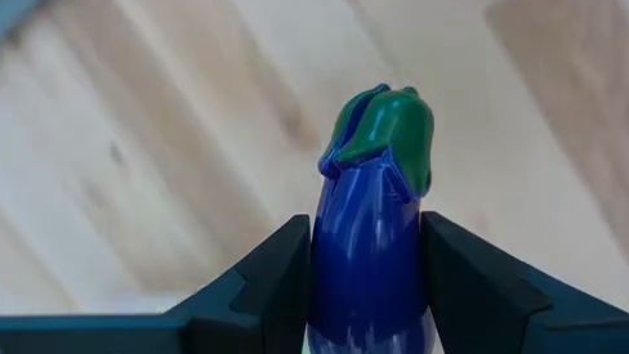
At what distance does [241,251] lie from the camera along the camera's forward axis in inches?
8.58

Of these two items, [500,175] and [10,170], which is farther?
[10,170]

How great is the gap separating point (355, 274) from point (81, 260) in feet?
0.661

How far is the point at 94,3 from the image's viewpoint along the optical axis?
0.194 m

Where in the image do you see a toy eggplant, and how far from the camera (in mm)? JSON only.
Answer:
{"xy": [369, 245], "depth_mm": 91}

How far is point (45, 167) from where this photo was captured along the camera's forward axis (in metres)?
0.223

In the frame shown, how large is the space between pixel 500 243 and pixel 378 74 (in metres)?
0.098

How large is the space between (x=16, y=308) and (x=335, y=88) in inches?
9.08

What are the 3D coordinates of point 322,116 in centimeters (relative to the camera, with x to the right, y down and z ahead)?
(0.4, -2.8, 19.1)

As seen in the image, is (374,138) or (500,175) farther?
(500,175)

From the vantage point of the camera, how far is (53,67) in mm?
206

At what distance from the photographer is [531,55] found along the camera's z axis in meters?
0.169

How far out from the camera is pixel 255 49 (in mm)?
188

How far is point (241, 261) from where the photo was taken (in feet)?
0.257

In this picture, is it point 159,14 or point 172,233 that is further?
point 172,233

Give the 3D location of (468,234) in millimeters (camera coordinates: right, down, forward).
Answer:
(33, 12, 90)

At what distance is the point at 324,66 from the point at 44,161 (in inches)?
6.18

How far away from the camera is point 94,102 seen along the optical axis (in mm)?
208
